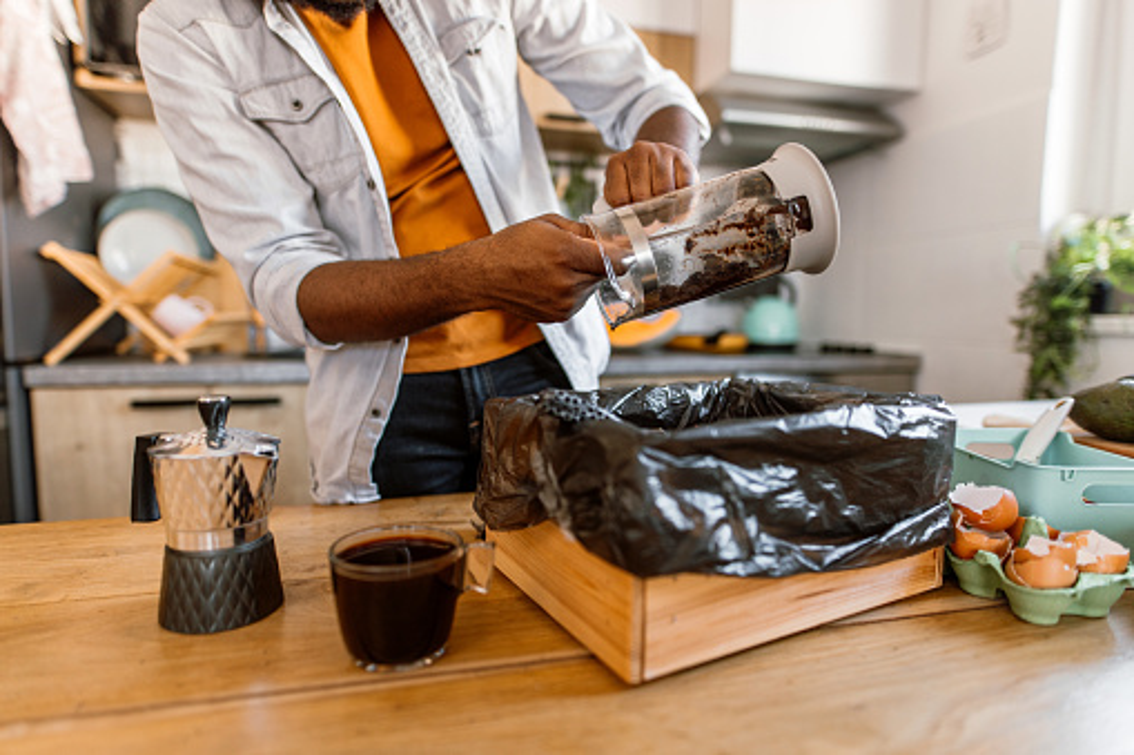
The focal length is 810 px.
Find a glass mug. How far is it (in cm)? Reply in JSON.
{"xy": [404, 591], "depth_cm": 50.1}
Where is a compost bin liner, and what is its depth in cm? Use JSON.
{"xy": [725, 473], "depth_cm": 51.3}
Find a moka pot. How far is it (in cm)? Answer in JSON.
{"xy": [210, 522], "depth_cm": 55.8}
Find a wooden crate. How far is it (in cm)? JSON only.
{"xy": [689, 602], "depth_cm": 51.8}
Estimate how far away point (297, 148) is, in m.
0.954
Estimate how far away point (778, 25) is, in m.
1.848
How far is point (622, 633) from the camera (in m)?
0.506
